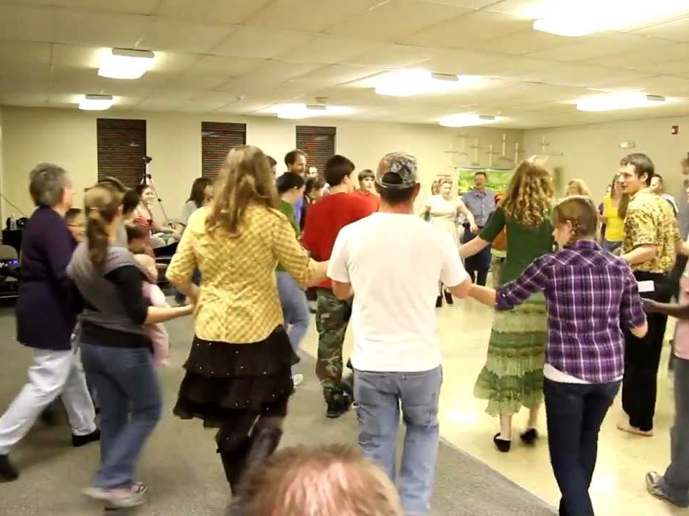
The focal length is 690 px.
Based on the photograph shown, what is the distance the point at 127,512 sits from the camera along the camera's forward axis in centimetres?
307

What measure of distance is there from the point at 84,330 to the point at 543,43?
3909mm

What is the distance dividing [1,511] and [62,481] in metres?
0.33

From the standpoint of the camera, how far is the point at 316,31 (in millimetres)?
4873

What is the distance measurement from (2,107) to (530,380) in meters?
9.62

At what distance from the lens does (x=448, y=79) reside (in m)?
6.99

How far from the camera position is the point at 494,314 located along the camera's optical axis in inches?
136

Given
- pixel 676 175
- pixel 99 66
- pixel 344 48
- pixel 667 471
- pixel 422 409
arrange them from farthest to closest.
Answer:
1. pixel 676 175
2. pixel 99 66
3. pixel 344 48
4. pixel 667 471
5. pixel 422 409

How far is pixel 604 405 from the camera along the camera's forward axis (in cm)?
254

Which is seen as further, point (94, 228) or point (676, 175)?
point (676, 175)

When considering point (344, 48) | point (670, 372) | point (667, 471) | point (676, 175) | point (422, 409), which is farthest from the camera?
point (676, 175)

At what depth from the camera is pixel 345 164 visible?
4.12m

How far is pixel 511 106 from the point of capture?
9.72 metres

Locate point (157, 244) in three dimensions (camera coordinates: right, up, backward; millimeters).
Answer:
(-2408, 172, -9052)

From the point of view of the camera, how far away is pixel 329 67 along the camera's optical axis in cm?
653

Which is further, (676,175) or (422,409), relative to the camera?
(676,175)

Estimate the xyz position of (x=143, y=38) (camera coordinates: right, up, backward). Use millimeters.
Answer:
(-1502, 1647, -5250)

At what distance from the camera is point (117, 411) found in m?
3.01

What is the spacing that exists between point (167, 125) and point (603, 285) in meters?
10.1

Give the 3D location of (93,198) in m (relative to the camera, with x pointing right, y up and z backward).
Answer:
(-0.98, 0.23, -2.77)

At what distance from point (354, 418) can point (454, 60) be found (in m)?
3.34

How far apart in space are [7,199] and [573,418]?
32.9ft

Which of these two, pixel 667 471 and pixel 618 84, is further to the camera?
pixel 618 84
